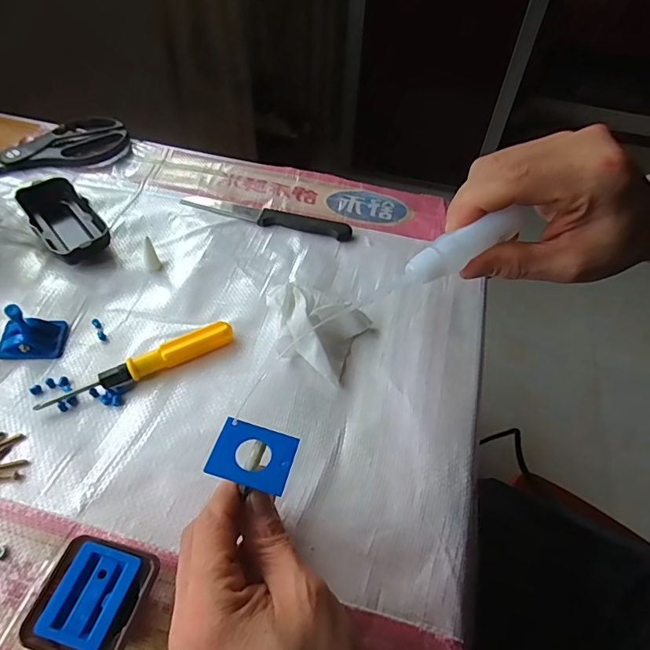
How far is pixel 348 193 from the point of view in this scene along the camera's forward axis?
1.650ft

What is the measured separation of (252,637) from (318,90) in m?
1.798

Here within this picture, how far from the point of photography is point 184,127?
1.584 m

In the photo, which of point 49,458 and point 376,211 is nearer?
point 49,458

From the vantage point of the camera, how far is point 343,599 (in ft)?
0.866

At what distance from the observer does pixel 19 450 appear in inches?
12.33

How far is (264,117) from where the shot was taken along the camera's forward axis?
1.758 meters

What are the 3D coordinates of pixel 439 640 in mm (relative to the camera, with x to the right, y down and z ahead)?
(63, 173, 253)

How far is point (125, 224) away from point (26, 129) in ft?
0.756

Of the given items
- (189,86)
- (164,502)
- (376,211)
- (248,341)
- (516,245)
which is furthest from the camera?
(189,86)

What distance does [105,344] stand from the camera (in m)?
0.371

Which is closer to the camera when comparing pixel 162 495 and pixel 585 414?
pixel 162 495

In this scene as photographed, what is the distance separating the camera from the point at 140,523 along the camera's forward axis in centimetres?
28.7

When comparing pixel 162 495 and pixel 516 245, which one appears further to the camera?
pixel 162 495

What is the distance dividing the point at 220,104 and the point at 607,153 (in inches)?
62.65

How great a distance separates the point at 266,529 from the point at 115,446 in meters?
0.147

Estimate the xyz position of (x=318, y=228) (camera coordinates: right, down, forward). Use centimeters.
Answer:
(-0.7, -9.6, 45.8)

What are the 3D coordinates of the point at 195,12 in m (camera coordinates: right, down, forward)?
(-0.375, -0.903, 1.330)

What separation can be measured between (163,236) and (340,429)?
26.2 cm

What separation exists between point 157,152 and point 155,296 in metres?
0.222

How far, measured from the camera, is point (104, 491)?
11.73 inches

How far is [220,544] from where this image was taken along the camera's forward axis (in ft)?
0.690

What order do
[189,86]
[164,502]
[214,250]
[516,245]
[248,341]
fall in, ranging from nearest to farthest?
[516,245], [164,502], [248,341], [214,250], [189,86]
